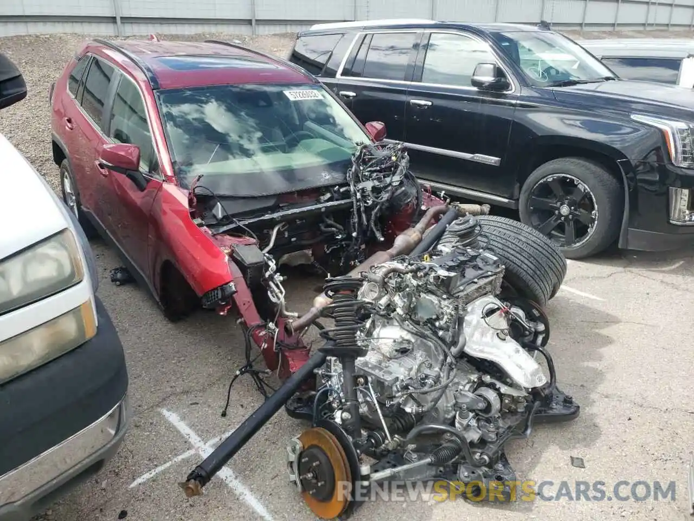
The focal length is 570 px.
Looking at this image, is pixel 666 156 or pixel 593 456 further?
pixel 666 156

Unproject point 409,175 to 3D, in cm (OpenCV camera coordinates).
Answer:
(45, -60, 406)

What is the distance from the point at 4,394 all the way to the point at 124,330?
7.51 ft

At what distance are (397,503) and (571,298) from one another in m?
2.61

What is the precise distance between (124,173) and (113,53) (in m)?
1.47

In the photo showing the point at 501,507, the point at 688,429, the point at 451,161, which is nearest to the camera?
the point at 501,507

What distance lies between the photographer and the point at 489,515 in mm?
2461

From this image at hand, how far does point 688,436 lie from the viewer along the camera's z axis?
2936 mm

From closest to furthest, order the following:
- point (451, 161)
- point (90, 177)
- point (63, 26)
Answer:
point (90, 177)
point (451, 161)
point (63, 26)

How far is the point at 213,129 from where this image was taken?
377 centimetres

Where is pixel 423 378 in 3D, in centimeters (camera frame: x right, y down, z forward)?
(35, 54, 263)

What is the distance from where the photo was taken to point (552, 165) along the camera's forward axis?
5156mm

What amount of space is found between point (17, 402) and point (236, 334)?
218cm

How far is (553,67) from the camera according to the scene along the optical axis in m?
5.80

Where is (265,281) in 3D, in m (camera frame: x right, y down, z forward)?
(-0.43, 0.11, 2.99)

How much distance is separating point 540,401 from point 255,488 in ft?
4.75

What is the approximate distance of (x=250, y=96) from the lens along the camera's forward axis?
13.4 ft

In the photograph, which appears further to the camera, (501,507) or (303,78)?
(303,78)

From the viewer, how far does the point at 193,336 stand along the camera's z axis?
12.8 feet

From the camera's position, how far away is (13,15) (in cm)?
1141

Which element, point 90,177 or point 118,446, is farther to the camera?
point 90,177

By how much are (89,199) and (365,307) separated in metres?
2.89

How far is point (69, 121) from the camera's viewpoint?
16.0 feet
